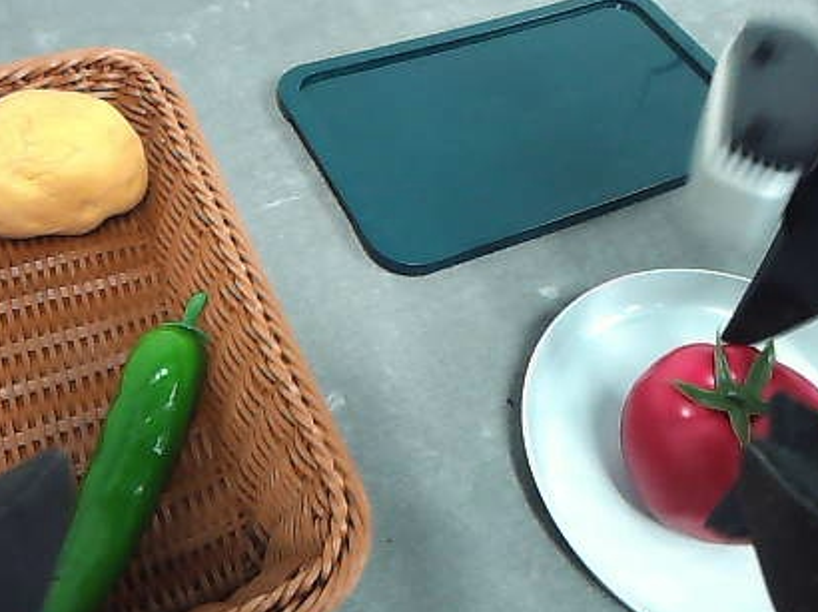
If you edit the photo so the green pepper at <126, 461> and the tomato at <695, 441> trade places, would the green pepper at <126, 461> then be on the right or left of the tomato at <695, 441>?
Answer: right
A vertical line starts at the photo's centre and slides sideways. To reach a side edge without ever crossing the tomato at <695, 441>, which way should it slide, left or right?
Answer: left
